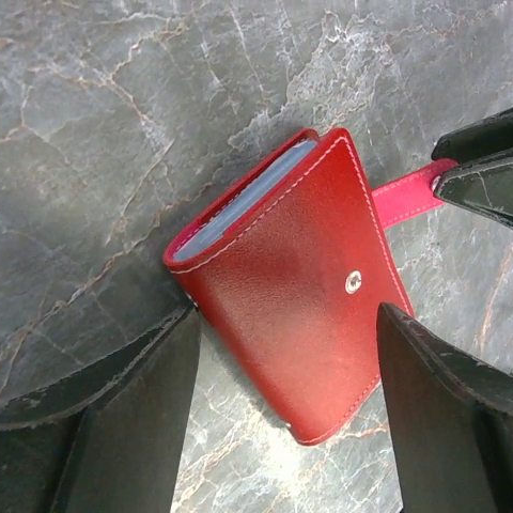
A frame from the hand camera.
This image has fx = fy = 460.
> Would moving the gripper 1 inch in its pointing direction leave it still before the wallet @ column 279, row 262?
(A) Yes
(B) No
B
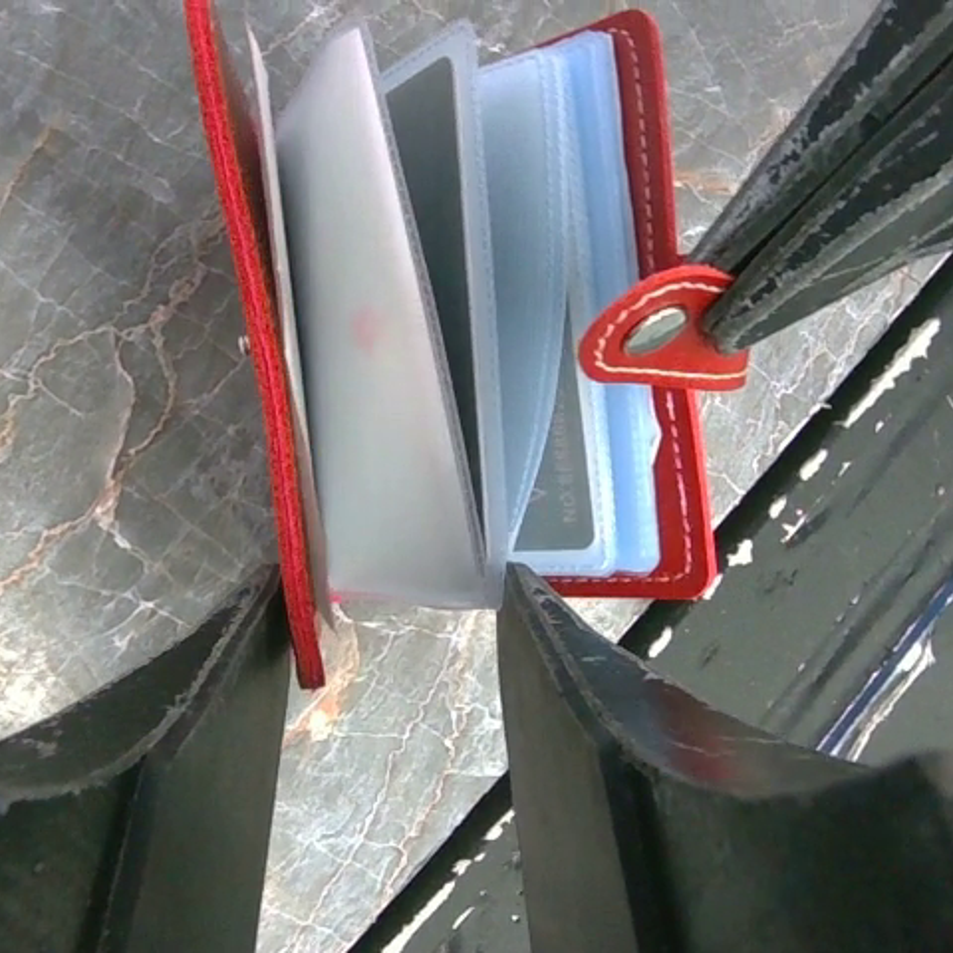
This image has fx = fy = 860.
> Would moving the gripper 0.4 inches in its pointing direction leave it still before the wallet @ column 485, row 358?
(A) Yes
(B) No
A
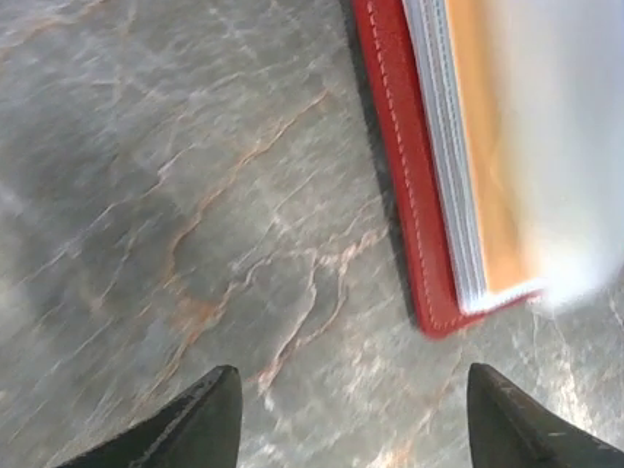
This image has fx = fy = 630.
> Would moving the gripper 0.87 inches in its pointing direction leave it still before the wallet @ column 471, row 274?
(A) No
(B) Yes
B
